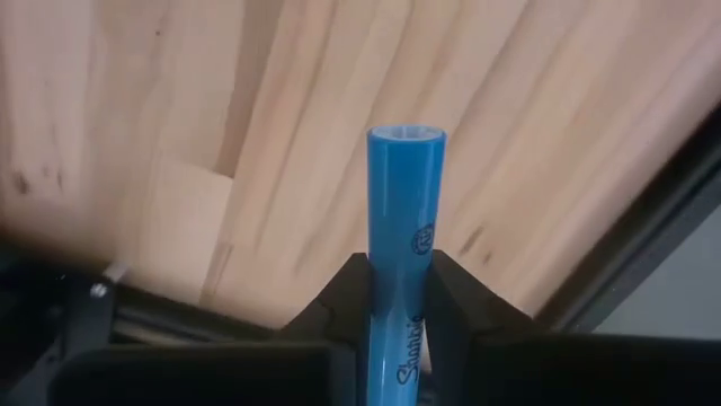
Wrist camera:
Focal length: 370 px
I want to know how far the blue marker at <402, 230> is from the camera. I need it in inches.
Approximately 4 inches.
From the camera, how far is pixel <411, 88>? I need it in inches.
Close to 8 inches.
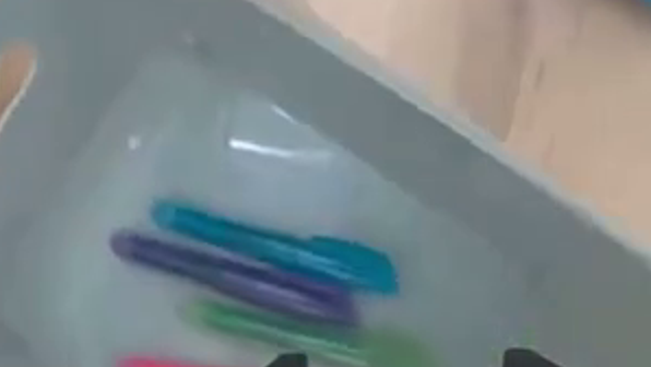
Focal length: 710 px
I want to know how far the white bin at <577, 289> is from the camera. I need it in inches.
Approximately 9 inches.
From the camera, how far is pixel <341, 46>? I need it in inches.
Close to 10 inches.
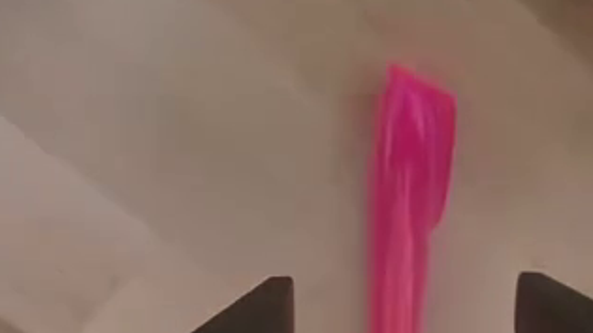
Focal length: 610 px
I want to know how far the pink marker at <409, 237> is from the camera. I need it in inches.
Approximately 5 inches.
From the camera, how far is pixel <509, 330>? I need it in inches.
Close to 5 inches.
